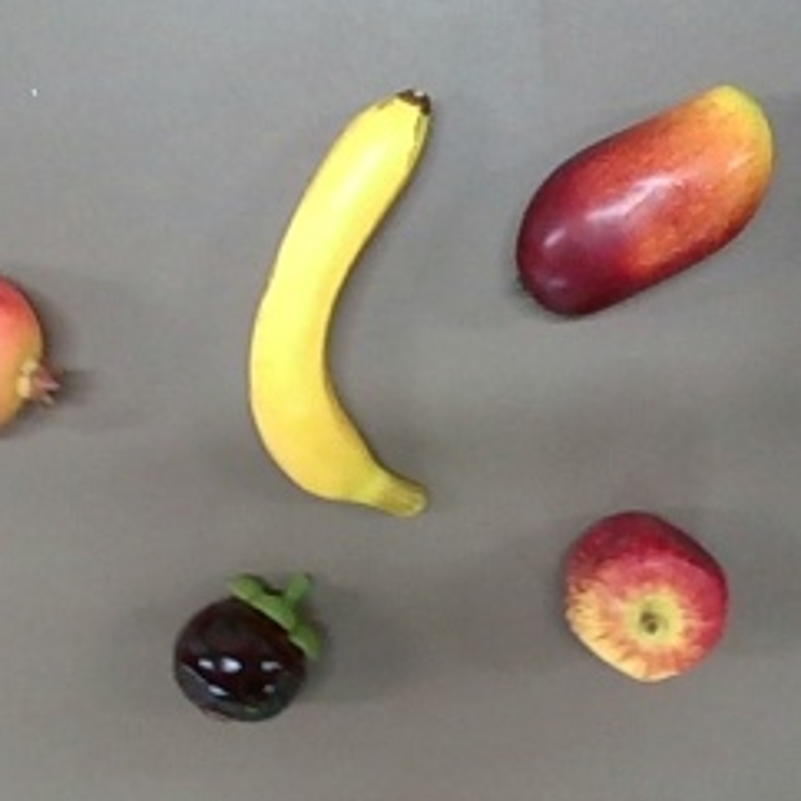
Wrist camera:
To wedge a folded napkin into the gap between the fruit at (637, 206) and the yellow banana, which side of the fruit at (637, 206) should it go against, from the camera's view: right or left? Left
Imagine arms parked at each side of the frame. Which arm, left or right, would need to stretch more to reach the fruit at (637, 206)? Left
